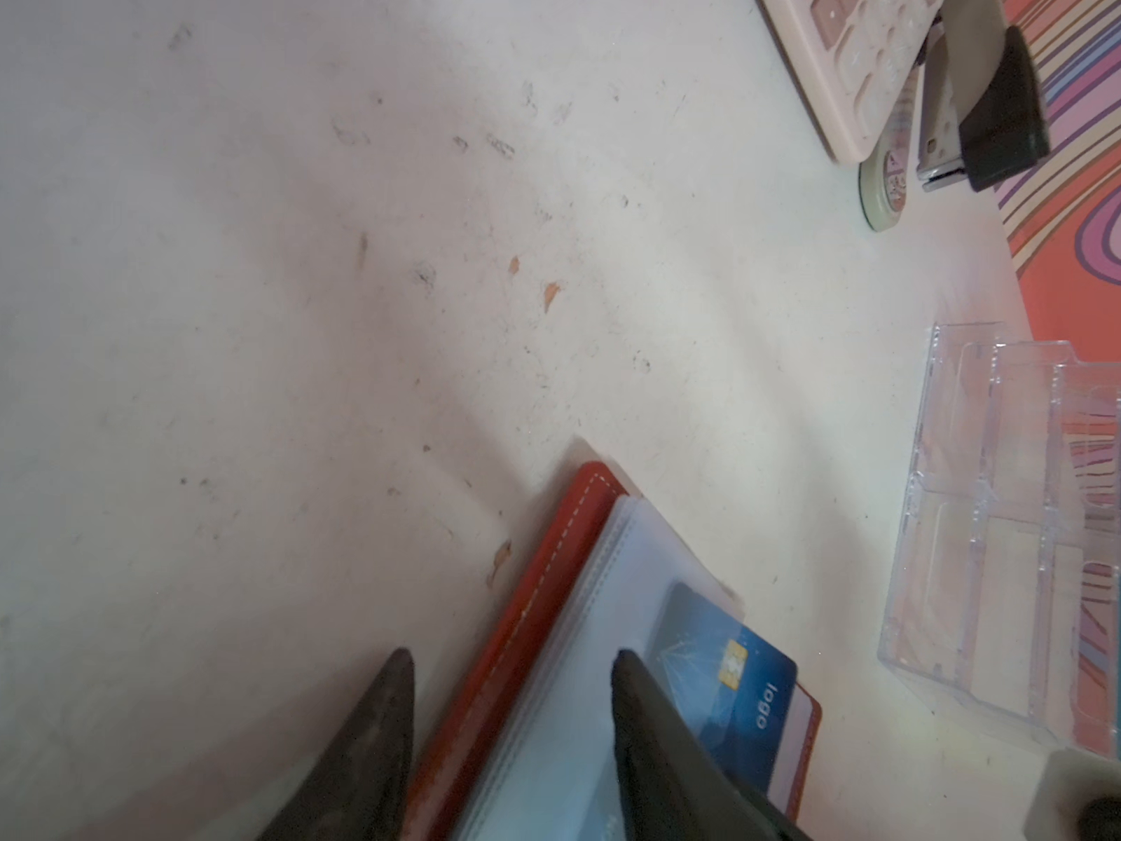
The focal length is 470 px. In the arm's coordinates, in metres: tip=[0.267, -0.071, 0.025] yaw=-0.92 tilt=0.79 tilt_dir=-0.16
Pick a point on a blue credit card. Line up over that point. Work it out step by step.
Blue credit card: at (731, 685)
Spot straight below the gripper: (476, 655)
Offset right in the picture: about 0.070 m
Offset up in the picture: about -0.018 m
Picture right, in the arm's axes = (cos(yaw), sin(yaw)) = (cos(-0.92), sin(-0.92)) = (0.606, -0.796)
Picture up, in the arm's axes = (-sin(yaw), cos(yaw)) = (0.796, 0.606)
Move = offset right * picture right + offset up * picture up = 0.070 * (0.606, -0.796) + (-0.018) * (0.796, 0.606) = (0.028, -0.067) m
Goal = tip + move = (0.267, -0.071) + (0.028, -0.067) = (0.295, -0.138) m
Distance to move = sqrt(0.028^2 + (-0.067)^2) = 0.073 m
Already lined up (within 0.02 m)? 0.073 >= 0.02, so no
